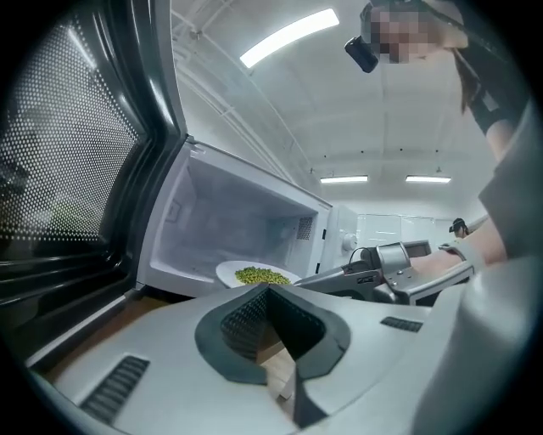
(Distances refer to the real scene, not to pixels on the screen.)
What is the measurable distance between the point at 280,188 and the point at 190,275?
214mm

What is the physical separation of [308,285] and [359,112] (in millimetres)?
3448

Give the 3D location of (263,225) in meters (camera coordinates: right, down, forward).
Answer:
(-0.033, 0.029, 0.495)

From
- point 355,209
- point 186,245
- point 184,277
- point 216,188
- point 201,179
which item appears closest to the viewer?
point 184,277

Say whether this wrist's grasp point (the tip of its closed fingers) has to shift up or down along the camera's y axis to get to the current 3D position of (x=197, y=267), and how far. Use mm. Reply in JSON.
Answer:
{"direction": "down", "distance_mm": 37}

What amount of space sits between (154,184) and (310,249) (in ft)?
0.969

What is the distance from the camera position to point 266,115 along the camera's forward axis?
243.7cm

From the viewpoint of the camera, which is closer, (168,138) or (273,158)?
(168,138)

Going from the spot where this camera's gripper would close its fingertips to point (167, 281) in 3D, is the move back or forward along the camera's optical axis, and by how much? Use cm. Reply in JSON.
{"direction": "forward", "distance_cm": 3.3}

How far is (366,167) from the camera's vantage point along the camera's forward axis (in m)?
3.164

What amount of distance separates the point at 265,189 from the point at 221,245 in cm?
29.5

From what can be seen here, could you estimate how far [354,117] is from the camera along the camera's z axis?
2097 millimetres

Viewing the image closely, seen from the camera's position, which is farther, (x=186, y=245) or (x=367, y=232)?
(x=367, y=232)

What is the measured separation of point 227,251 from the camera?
17.04 inches

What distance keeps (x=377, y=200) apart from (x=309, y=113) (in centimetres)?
318.0

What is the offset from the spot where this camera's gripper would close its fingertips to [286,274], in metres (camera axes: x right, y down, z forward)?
(0.019, 0.052, 0.117)

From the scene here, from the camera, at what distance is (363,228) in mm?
3359

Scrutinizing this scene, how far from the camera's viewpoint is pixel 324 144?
10.064 ft

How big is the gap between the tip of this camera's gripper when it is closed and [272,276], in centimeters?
11.6

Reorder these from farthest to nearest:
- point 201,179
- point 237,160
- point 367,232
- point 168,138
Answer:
point 367,232 → point 201,179 → point 237,160 → point 168,138

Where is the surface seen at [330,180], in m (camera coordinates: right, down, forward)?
(1.584, -1.023, 3.225)

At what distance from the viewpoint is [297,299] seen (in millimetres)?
74

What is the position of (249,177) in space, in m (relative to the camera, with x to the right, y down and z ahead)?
(-0.039, -0.071, 0.213)

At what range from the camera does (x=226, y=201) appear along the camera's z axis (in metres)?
0.430

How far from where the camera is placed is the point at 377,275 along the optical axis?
10.4 cm

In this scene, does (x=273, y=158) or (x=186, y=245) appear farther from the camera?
(x=273, y=158)

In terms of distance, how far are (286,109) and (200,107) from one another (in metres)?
1.814
